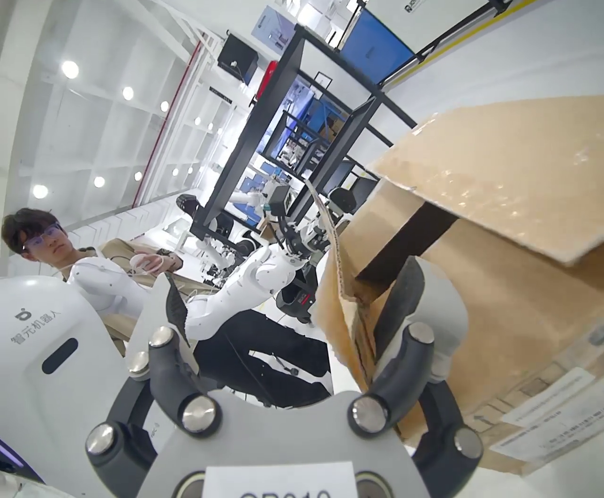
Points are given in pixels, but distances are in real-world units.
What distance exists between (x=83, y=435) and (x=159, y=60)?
5609 millimetres

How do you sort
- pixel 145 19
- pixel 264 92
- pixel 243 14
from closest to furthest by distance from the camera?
1. pixel 264 92
2. pixel 243 14
3. pixel 145 19

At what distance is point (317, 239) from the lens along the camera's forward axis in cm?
43.5

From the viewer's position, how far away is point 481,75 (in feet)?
5.359

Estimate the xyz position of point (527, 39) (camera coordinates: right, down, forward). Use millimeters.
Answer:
(1548, -1401, 1342)

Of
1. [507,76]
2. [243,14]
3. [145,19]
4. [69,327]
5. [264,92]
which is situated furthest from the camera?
[145,19]

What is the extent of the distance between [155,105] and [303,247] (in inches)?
220.33

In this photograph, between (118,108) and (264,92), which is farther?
(118,108)

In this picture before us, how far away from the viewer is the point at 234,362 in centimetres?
90.2

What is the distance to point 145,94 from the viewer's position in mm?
4081

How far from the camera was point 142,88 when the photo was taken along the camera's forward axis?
3.951 meters

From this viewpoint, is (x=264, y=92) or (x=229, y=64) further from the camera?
(x=229, y=64)

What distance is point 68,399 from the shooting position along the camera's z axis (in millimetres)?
325

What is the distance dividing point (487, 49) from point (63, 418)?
10.019 ft

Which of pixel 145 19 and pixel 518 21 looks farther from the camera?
pixel 145 19

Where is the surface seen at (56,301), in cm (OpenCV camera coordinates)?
(-43.0, 10.0, 37.6)

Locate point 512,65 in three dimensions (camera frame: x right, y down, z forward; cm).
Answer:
(141.0, -119.3, 136.8)

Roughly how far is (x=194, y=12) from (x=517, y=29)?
3.236 m

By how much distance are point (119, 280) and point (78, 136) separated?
4.467 metres

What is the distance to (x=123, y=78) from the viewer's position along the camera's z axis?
3.503 metres

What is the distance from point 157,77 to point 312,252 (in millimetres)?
5541

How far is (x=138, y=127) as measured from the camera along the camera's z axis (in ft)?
14.311

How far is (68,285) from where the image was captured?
432mm
